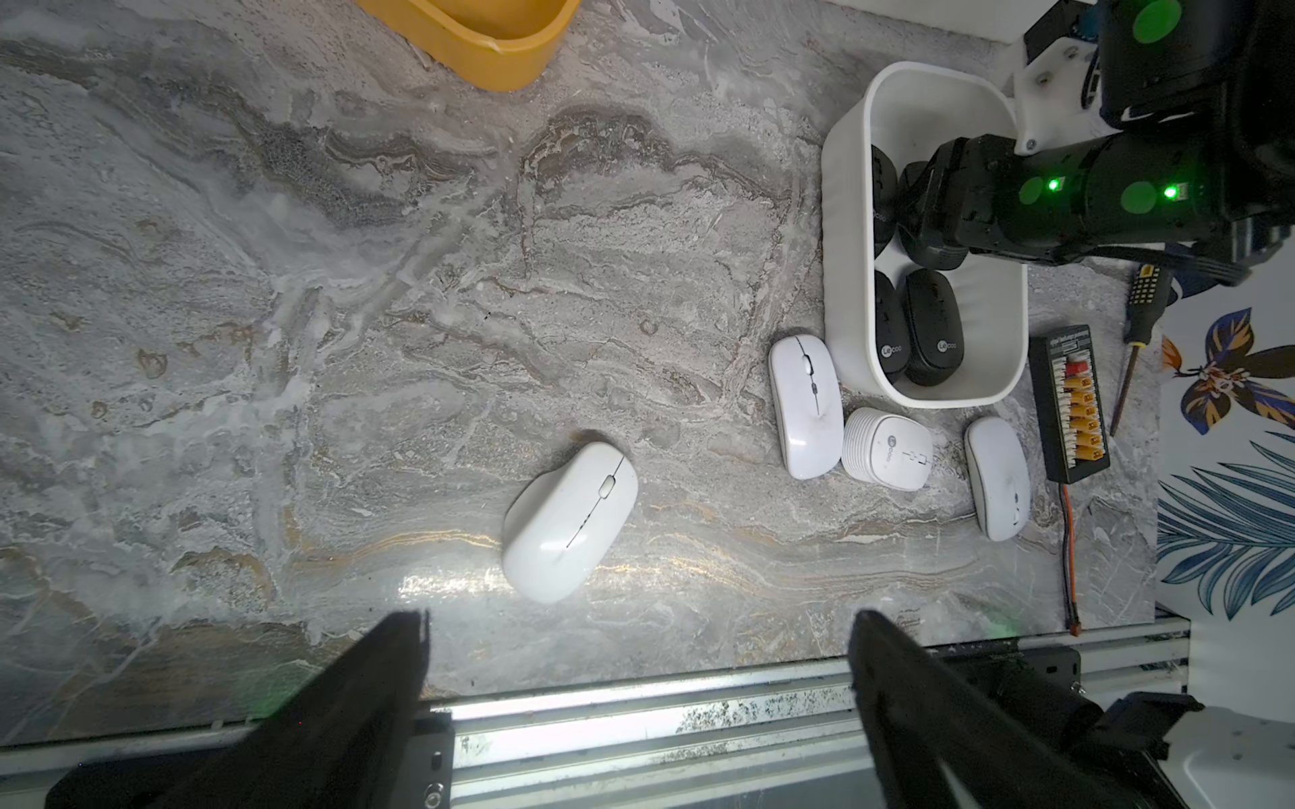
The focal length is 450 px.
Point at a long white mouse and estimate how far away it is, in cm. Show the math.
Position in the image: (995, 456)
Edge pixels: (970, 483), (1028, 473)
Span in the image = √((1028 - 970)² + (483 - 473)²) = 59 px
Actual span ≈ 5.7 cm
Distance = focal length × actual span / span in the image = 450 × 5.7 / 59 = 43.5 cm
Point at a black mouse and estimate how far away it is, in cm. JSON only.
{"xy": [933, 315], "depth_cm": 39.7}
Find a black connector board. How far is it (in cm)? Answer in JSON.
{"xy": [1063, 363], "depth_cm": 45.8}
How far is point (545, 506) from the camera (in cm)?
29.2
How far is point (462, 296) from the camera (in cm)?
30.7
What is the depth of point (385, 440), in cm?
29.2
